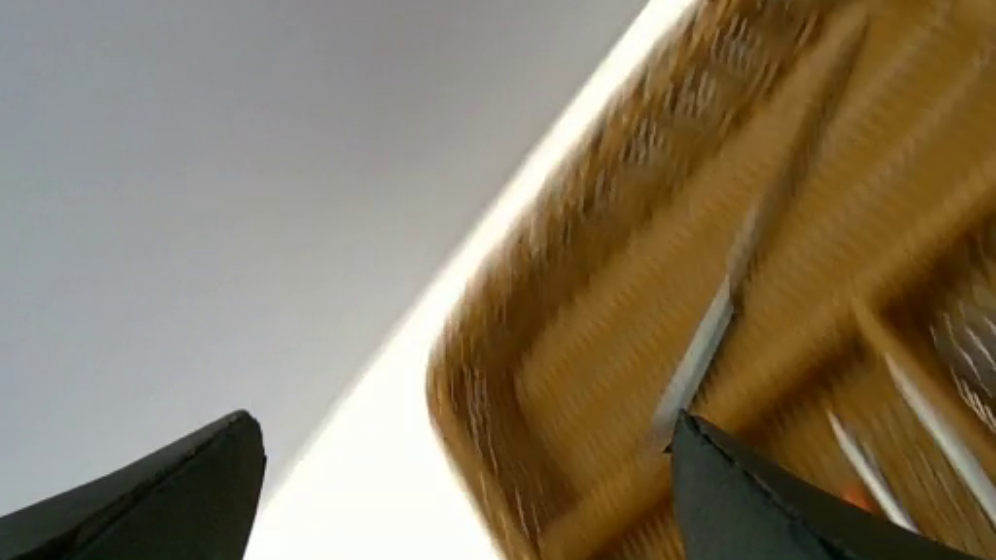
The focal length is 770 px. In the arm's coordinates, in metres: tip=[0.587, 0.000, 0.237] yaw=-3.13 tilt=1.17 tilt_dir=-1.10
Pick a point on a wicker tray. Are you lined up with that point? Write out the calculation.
Wicker tray: at (979, 84)
Where the gripper would land if lowered straight down: (876, 426)
Offset right in the picture ≈ 0.042 m
Offset up in the picture ≈ 0.125 m
Picture right, in the arm's axes = (cos(yaw), sin(yaw)) = (cos(-3.13), sin(-3.13)) = (-1.000, -0.012)
Picture up, in the arm's axes = (-sin(yaw), cos(yaw)) = (0.012, -1.000)
Move = offset right × picture right + offset up × picture up = 0.042 × (-1.000, -0.012) + 0.125 × (0.012, -1.000) = (-0.041, -0.126) m
Target = tip + move = (0.587, 0.000) + (-0.041, -0.126) = (0.546, -0.126) m
Distance to move = √((-0.041)² + (-0.126)²) = 0.133 m
Lined up (within 0.02 m)? 0.133 ≥ 0.02, so no
